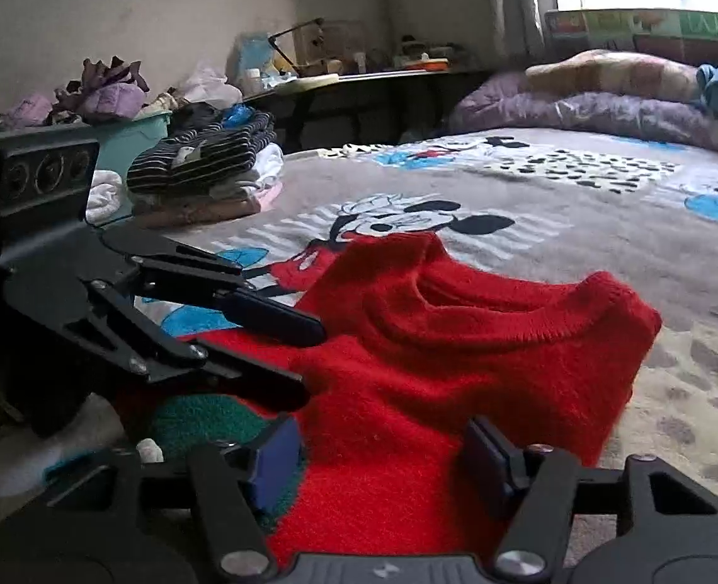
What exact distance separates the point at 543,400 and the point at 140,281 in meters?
0.191

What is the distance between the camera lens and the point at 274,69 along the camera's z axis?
1.719 metres

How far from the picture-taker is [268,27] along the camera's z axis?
1867 millimetres

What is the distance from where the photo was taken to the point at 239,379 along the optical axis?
0.571ft

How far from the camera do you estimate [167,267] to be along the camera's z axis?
0.732ft

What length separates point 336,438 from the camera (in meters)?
0.137

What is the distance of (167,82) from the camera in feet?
5.608

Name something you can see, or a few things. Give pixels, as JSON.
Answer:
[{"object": "green cloth", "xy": [199, 418]}]

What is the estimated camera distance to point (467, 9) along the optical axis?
1.697 m

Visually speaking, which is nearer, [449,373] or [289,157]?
[449,373]

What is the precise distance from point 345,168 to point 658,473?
81.8 cm

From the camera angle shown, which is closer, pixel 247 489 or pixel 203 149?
pixel 247 489

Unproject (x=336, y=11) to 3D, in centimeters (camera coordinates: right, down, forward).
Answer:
(-12.8, -138.0, 201.1)

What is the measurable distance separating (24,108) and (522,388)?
1543 millimetres

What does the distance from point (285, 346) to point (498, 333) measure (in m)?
0.108

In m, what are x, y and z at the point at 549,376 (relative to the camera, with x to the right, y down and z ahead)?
(0.058, 0.026, 0.134)

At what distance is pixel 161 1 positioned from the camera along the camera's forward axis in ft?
5.149

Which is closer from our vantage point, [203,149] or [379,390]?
[379,390]
